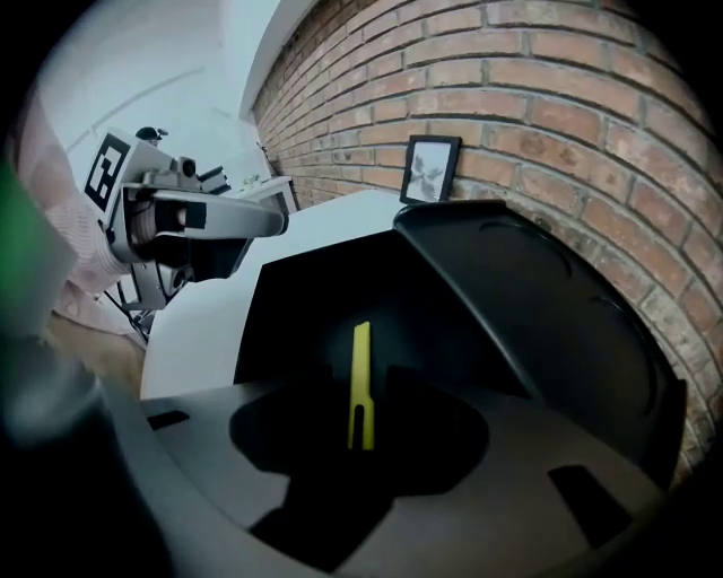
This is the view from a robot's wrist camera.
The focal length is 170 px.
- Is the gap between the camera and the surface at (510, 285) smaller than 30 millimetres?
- No
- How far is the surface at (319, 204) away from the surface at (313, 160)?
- 441 millimetres
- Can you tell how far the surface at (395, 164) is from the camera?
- 373 millimetres
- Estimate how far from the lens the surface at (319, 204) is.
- 426 millimetres
